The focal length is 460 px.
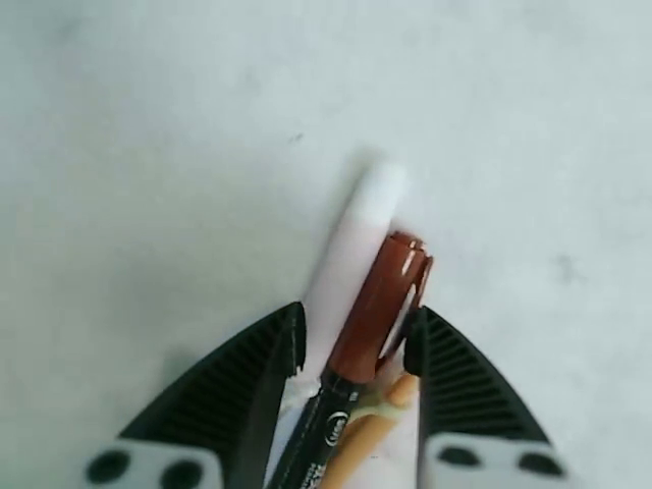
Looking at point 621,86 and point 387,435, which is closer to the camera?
point 621,86

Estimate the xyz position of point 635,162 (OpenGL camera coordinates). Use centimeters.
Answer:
(7.5, 2.1, -11.6)

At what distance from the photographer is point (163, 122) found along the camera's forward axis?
0.400ft

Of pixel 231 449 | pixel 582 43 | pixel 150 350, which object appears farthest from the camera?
pixel 150 350

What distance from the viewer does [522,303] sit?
13.0 centimetres

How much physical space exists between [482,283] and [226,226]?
7.4 centimetres

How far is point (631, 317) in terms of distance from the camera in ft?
0.424

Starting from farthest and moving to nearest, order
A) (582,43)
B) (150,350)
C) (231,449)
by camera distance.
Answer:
(150,350) → (582,43) → (231,449)

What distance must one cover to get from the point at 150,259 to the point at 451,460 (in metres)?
0.099

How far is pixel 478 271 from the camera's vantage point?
128mm

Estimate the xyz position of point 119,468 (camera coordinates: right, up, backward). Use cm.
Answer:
(-3.5, -3.6, -7.4)

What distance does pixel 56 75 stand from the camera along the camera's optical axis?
12.0 centimetres

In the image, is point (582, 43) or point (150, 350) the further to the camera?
point (150, 350)

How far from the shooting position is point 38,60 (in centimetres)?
11.9

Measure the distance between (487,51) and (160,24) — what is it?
0.080 m

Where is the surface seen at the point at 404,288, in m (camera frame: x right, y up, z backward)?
(0.020, -0.012, -0.130)

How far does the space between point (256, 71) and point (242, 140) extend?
0.057 ft

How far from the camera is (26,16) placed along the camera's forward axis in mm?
116

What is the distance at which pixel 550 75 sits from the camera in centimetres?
11.1

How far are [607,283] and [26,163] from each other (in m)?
0.164

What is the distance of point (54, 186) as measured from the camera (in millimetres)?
130

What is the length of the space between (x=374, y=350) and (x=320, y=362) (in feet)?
0.054

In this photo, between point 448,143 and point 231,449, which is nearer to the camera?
point 231,449
